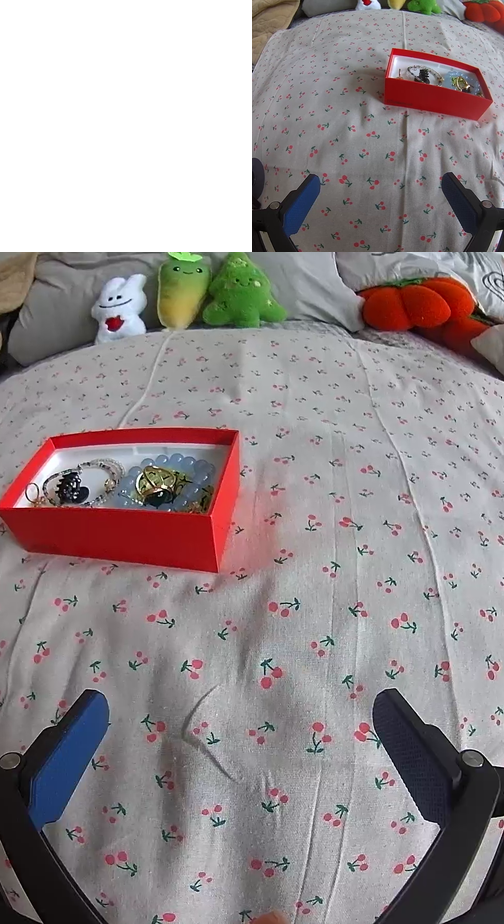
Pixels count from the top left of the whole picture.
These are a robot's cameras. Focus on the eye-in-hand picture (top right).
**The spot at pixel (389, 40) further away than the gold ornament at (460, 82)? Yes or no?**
yes

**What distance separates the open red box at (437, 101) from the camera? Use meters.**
approx. 0.205 m

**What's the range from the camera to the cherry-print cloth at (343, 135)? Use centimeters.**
approx. 20.4 cm

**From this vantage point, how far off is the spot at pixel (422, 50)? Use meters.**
approx. 0.313 m

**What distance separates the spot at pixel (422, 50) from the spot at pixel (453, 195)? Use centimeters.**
approx. 34.0 cm

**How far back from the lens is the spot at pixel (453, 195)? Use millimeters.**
approx. 79 mm

